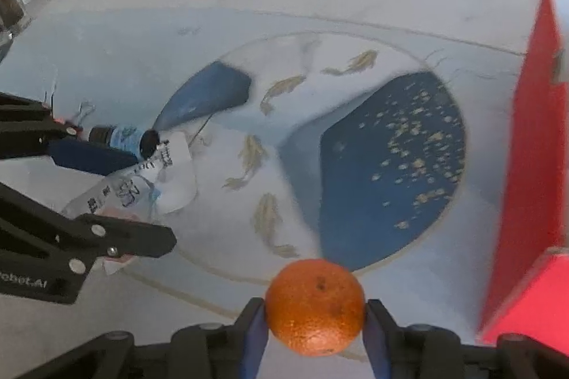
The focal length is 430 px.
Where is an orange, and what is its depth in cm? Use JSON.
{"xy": [315, 302], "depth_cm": 13.5}
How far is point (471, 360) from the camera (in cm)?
8.9
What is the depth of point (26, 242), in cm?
13.3
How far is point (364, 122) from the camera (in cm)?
31.1
